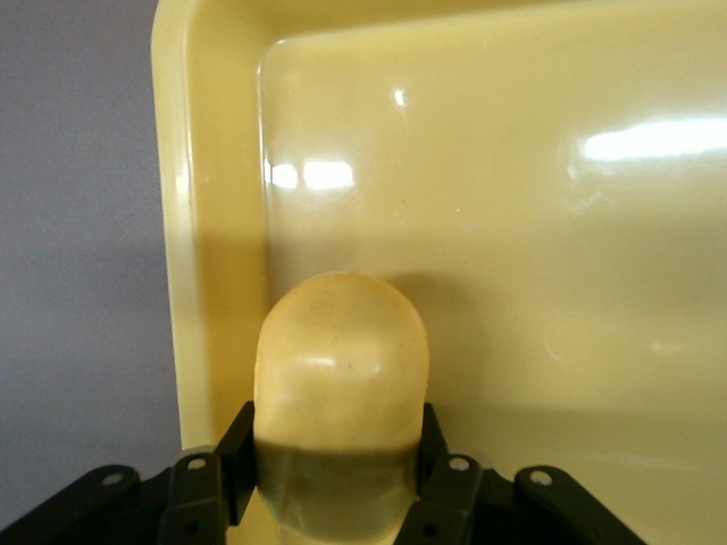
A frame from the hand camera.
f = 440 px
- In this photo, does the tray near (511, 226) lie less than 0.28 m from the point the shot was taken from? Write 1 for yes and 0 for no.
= 1
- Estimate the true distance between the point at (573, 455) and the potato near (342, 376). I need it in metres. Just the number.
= 0.103
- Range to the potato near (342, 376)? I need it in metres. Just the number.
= 0.115
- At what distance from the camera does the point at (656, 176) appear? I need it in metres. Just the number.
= 0.144
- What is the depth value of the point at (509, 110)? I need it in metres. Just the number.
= 0.154
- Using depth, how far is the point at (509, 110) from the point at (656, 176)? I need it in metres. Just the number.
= 0.053
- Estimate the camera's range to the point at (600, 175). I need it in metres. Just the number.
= 0.148
